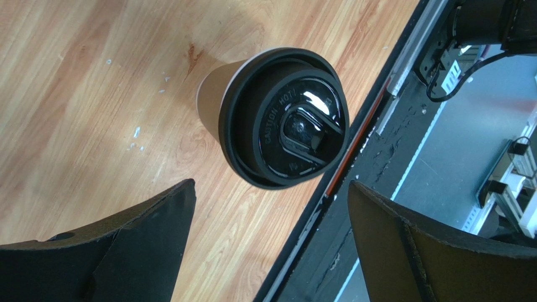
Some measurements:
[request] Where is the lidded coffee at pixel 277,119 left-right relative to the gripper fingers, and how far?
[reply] 0.3 cm to the right.
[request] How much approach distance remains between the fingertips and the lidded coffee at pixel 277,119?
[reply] 2.9 cm.
